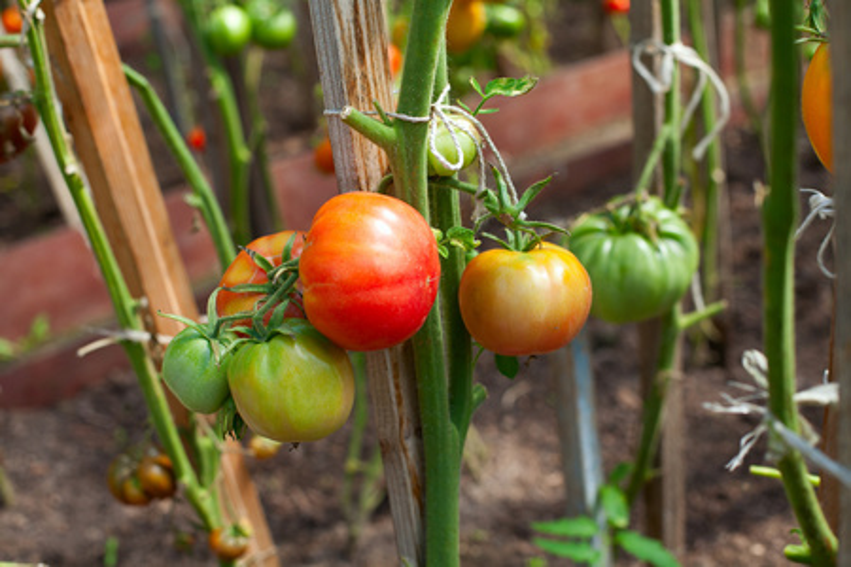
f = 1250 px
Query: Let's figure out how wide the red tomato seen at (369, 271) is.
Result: Approximately 7.1 cm
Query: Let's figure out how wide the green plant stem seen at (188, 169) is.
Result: Approximately 1.1 cm
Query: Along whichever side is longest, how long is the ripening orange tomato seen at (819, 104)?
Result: Approximately 5.7 cm
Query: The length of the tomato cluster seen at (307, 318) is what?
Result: Approximately 13.8 cm
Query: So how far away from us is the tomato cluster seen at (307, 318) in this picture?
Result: Approximately 59.6 cm
